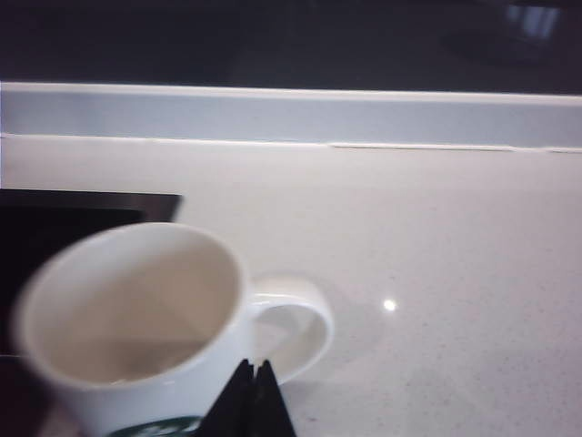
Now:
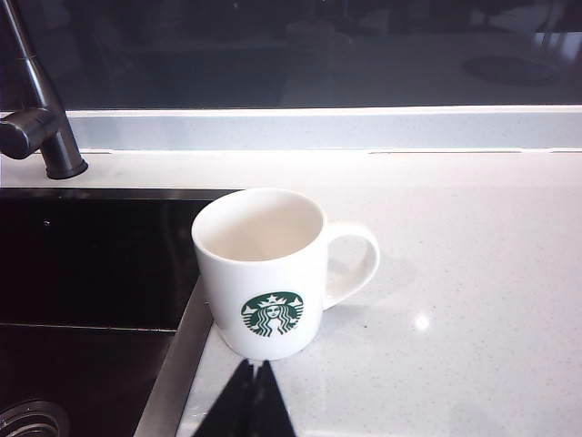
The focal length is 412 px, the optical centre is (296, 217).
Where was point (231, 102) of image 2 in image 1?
[160, 76]
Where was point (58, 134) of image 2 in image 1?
out of view
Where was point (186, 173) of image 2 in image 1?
[99, 168]
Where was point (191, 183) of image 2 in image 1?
[102, 183]
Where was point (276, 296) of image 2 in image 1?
[161, 425]
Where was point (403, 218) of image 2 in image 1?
[370, 240]
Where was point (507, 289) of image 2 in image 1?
[503, 354]
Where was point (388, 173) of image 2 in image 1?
[354, 175]
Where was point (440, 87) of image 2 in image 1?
[420, 69]
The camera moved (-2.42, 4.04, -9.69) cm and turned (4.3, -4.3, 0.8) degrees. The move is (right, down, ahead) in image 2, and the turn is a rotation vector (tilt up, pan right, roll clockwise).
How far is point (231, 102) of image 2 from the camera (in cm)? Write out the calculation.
Match in image 1: (160, 76)
Lens distortion: small
Corrected for the turn = (160, 76) rotated by (-4.3, 4.3, -0.8) degrees = (194, 114)
Disparity in x = 194 − 231 = -37 px
Pixels from centre = 194 − 296 = -102 px
Depth = (focal length × move right − pixels from centre × move ahead) / disparity = (412 × (-2.42) − (-102) × (-9.69)) / (-37) = (-997.04 − 988.38) / (-37) = -1985.42 / (-37) = 53.7 cm
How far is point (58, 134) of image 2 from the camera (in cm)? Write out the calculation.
Match in image 1: out of view, so can't triangulate
Depth by eye ≈ 49.1 cm
